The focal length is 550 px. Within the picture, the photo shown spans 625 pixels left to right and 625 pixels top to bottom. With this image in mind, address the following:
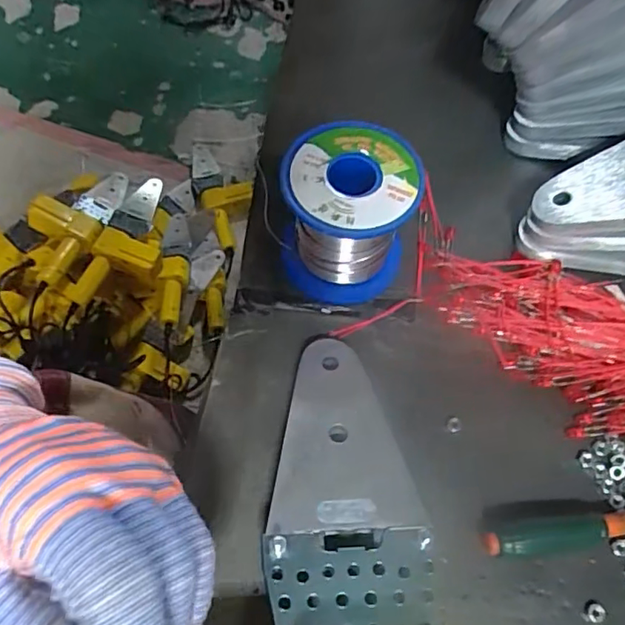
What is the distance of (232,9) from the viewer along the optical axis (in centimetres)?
169.7

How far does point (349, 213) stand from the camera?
0.252m

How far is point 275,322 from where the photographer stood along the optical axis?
29.2 centimetres

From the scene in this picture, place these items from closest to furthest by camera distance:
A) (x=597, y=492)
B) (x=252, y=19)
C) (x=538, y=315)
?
(x=597, y=492), (x=538, y=315), (x=252, y=19)

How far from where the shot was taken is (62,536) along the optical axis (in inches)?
5.45

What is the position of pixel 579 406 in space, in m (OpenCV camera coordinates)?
(0.131, 0.047, 0.273)

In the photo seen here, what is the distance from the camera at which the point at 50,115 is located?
1.441m

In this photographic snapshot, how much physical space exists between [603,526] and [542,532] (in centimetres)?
2.7

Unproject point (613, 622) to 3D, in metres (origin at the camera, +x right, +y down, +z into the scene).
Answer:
(0.128, 0.132, 0.231)

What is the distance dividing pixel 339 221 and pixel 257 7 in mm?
1659

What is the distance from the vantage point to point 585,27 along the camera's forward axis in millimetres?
278

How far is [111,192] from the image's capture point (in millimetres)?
1055

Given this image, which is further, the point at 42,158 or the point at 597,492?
the point at 42,158

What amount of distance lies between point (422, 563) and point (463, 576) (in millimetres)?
32

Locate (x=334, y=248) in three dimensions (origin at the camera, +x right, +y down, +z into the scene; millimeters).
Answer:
(11, -31, 277)

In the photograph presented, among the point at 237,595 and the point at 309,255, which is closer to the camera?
the point at 237,595

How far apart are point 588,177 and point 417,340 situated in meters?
0.119

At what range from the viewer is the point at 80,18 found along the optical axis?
5.670 feet

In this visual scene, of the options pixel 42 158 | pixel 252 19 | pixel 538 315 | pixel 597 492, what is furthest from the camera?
pixel 252 19

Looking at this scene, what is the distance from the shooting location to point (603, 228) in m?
0.285

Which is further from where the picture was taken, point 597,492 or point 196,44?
point 196,44
